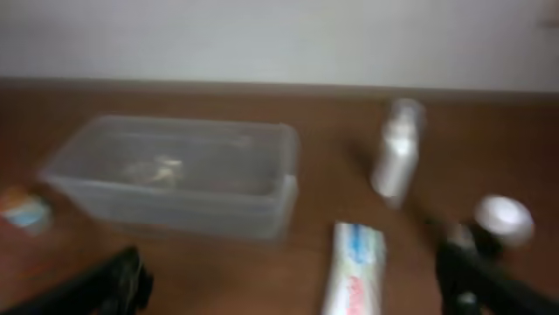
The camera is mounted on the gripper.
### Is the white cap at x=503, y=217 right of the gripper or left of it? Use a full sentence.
From the hand's current position, the white cap at x=503, y=217 is to the right.

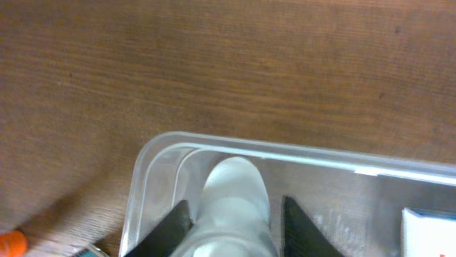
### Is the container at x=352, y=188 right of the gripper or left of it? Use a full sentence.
From the hand's current position, the container at x=352, y=188 is to the right.

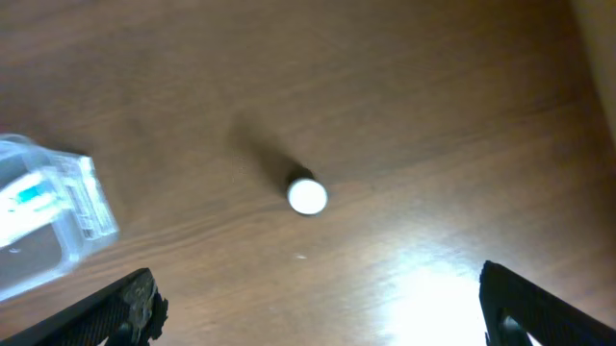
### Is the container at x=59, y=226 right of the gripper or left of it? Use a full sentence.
From the hand's current position, the container at x=59, y=226 is to the left.

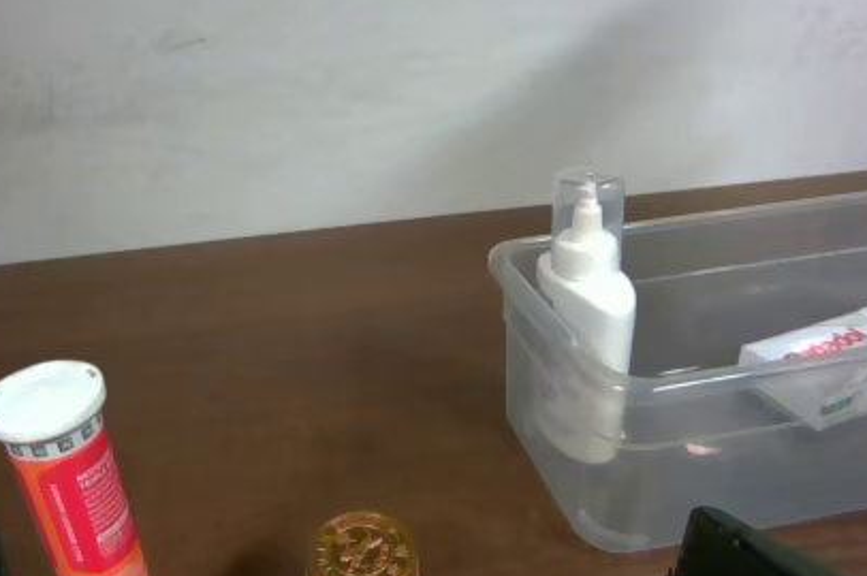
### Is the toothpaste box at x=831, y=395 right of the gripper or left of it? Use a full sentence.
From the hand's current position, the toothpaste box at x=831, y=395 is to the right.

